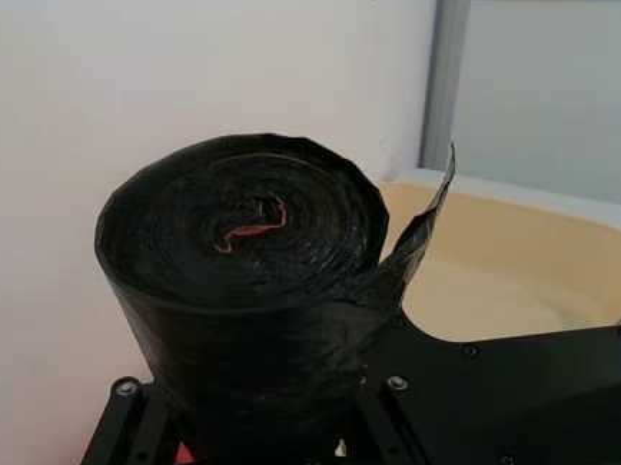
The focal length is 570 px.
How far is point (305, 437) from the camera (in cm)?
13.2
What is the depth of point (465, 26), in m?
0.75
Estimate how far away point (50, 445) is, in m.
0.31
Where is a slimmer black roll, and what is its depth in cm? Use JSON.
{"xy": [239, 246], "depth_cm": 11.0}
